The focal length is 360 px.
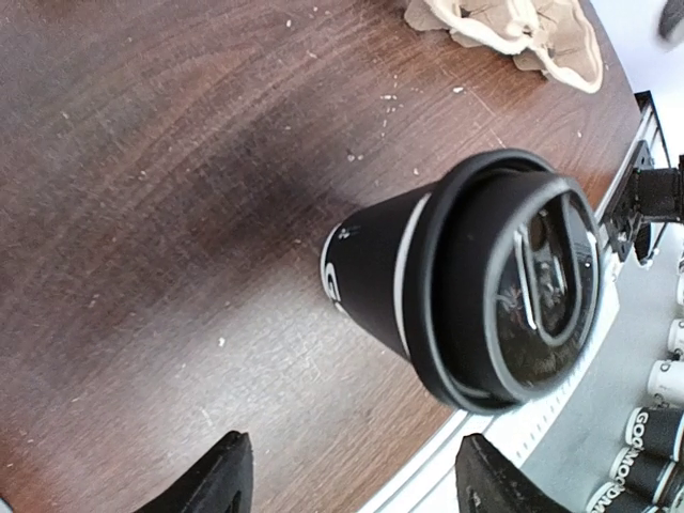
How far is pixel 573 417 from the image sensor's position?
321mm

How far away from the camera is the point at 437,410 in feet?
0.773

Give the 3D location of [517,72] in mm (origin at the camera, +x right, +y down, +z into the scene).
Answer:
(142, -167, 255)

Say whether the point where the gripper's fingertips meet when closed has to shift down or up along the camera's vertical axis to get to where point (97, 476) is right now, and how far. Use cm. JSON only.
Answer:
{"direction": "down", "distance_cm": 6.4}

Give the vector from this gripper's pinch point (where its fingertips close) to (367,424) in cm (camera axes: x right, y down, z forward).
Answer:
(0.9, 4.6, 11.9)

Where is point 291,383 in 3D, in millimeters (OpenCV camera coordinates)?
(-33, 64, 190)

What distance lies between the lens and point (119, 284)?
15.0 cm

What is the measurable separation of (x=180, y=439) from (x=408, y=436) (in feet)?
0.485

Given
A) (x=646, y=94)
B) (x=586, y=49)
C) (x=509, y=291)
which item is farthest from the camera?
(x=646, y=94)

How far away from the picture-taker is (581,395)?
0.324 m

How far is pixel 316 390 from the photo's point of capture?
0.645 feet

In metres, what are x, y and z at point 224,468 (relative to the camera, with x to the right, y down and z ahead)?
(-0.031, 0.050, 0.076)

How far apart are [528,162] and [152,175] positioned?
0.162 m

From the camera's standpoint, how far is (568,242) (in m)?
0.099

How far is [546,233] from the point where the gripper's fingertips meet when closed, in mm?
85

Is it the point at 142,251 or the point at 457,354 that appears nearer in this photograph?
the point at 457,354

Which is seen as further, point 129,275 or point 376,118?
point 376,118

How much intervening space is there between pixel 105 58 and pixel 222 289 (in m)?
0.140

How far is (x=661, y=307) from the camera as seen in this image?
433mm

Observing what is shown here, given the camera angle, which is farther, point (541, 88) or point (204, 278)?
point (541, 88)

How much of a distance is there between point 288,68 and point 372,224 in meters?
0.110

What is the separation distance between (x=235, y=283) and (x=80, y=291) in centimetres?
8.1

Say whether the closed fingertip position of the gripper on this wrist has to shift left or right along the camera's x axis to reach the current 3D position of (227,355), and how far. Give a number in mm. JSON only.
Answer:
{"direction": "left", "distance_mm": 65}

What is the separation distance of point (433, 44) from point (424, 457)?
0.297 m

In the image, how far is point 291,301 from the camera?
18.8 centimetres

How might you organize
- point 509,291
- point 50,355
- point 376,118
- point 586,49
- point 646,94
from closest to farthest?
point 509,291 < point 50,355 < point 376,118 < point 586,49 < point 646,94

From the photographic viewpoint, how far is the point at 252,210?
0.577 ft
